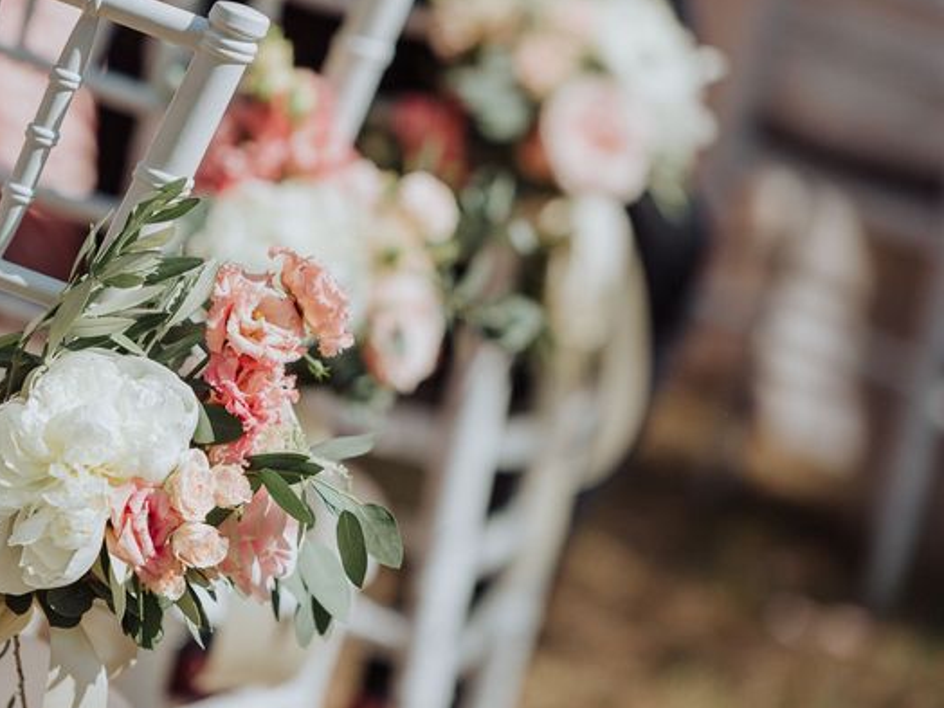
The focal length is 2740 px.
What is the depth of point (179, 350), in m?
1.287
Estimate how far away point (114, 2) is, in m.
1.257
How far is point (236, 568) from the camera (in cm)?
128.8
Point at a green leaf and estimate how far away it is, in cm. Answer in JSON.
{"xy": [325, 579], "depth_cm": 131.3}
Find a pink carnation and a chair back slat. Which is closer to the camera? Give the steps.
Pink carnation: at (595, 139), depth ≈ 202.7 cm
Chair back slat: at (44, 127), depth ≈ 129.7 cm
Compare the depths: 129.7 < 202.7
Answer: chair back slat
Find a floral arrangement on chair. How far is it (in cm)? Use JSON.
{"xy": [543, 118], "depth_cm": 202.3}
